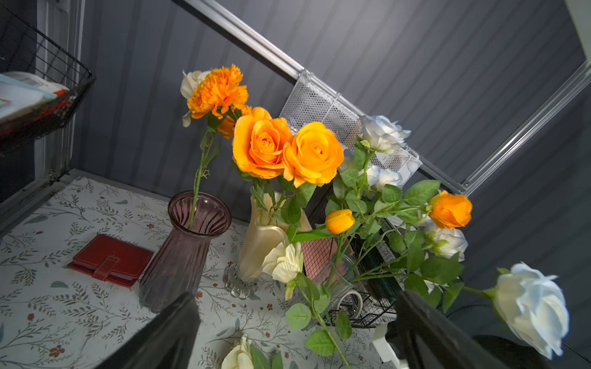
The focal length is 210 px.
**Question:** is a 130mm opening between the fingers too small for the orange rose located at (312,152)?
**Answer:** Nope.

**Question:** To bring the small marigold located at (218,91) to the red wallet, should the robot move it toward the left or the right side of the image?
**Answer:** Left.

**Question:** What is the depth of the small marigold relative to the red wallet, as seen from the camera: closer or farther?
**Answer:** Closer.

